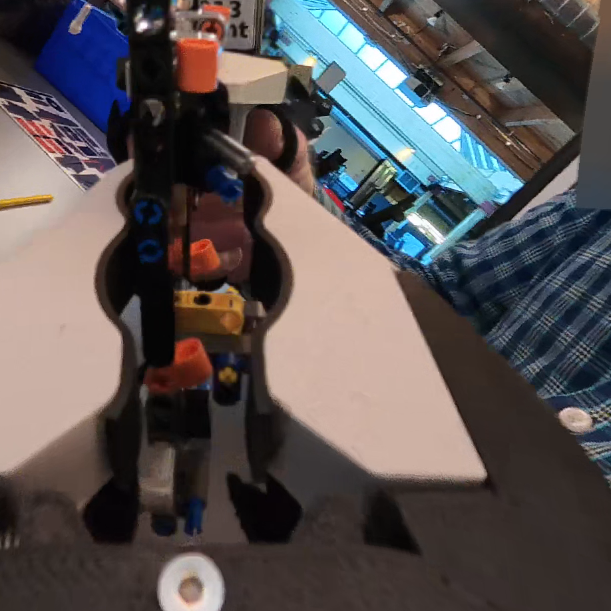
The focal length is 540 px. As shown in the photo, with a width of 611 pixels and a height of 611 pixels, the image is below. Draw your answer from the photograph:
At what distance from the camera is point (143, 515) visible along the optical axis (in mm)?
208

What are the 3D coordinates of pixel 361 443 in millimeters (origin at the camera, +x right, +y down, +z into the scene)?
(6, 16, 72)

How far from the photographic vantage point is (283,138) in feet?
0.792

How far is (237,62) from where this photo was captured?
171 mm

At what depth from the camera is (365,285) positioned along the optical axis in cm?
9.5

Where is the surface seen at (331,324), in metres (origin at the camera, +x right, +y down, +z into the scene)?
(0.003, 0.002, 0.087)

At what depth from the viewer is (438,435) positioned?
7.5cm

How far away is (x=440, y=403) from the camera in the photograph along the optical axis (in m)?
0.079

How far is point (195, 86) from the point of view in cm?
9.6

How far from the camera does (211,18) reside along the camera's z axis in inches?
4.49

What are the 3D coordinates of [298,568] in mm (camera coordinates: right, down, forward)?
(-1, 24, 56)

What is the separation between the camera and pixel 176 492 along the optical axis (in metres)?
0.121
